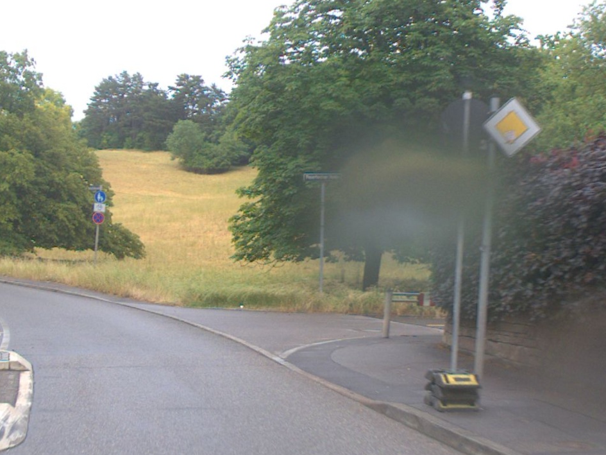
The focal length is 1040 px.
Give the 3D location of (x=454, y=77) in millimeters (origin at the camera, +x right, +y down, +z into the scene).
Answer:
(5698, -5355, 39153)

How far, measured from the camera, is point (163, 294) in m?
32.1

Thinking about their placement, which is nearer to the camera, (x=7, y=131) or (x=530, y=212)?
(x=530, y=212)

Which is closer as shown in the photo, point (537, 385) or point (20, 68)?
point (537, 385)

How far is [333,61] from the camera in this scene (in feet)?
107

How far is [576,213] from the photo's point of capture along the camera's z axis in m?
12.3

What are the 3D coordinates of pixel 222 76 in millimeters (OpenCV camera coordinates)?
(-2857, -5121, 37234)

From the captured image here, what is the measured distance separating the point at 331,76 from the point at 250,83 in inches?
109

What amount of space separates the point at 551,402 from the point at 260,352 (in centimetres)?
727

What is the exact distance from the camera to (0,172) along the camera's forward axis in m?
55.0

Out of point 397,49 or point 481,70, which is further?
point 481,70

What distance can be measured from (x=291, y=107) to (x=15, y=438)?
25322 millimetres

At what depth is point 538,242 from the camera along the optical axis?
13576 mm

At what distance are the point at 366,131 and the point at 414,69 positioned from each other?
9.19ft

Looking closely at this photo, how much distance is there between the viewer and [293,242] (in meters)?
34.2

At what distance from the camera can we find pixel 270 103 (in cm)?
3346

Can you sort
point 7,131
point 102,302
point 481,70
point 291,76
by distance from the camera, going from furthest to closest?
point 7,131 > point 481,70 > point 291,76 > point 102,302

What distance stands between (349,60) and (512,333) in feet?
74.4

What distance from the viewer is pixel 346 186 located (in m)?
32.0

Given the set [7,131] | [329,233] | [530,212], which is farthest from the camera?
[7,131]

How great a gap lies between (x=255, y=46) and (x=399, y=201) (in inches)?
326

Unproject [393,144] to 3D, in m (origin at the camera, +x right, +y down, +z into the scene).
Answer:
(2.85, -2.46, 32.62)

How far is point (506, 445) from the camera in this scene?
315 inches
